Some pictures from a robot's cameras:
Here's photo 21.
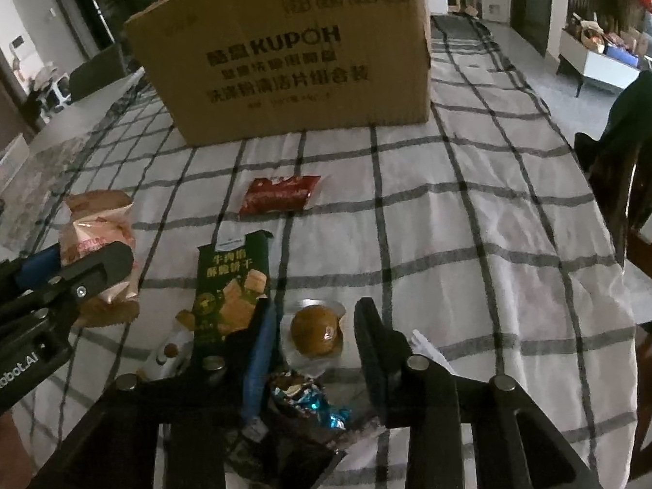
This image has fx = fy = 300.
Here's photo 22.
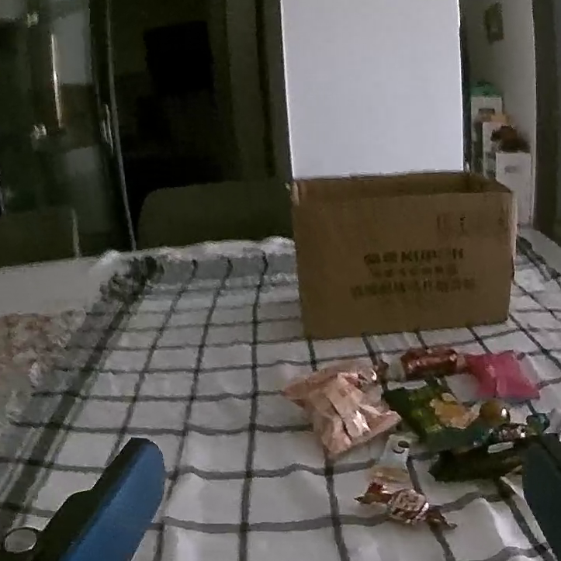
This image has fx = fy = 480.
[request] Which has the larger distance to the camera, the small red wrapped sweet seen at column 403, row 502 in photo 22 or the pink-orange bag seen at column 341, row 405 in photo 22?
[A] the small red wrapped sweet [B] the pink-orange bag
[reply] [B]
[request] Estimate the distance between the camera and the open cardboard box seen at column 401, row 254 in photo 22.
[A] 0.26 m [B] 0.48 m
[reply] [B]
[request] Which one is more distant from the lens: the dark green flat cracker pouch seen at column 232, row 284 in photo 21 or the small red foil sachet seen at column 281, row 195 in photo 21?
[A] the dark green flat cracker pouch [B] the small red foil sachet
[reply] [B]
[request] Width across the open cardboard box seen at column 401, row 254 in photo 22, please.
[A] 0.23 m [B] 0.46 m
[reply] [A]
